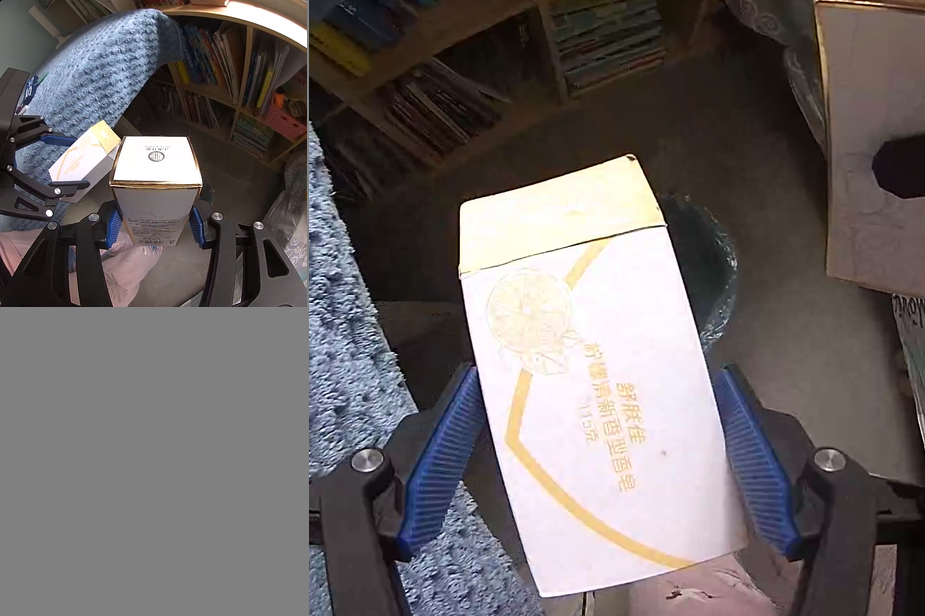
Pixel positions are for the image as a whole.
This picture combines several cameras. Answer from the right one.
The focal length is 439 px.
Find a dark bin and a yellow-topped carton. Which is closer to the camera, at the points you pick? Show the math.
Dark bin: pixel (711, 269), depth ≈ 61.9 cm
Yellow-topped carton: pixel (592, 388), depth ≈ 11.0 cm
Depths: 11.0 < 61.9
Closer to the camera: yellow-topped carton
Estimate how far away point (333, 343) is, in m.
0.202
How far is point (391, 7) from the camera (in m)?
0.437
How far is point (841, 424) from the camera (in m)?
0.811
